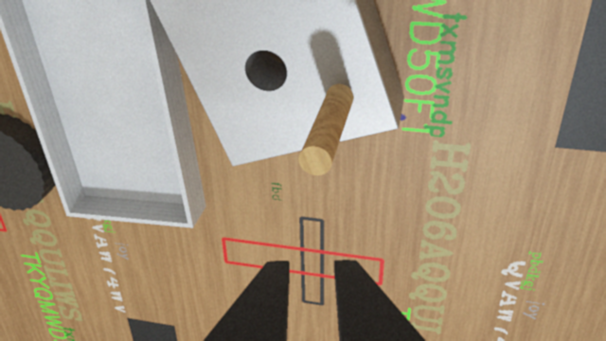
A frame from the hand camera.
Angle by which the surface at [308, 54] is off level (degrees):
0
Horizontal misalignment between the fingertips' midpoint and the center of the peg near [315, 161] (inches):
0.3
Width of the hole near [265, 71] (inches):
0.6
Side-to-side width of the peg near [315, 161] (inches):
0.4
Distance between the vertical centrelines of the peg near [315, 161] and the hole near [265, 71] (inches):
1.1
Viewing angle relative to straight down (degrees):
35
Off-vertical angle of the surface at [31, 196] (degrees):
90
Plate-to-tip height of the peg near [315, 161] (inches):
1.8
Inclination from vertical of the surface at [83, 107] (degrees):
90
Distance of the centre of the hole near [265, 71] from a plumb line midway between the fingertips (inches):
1.5
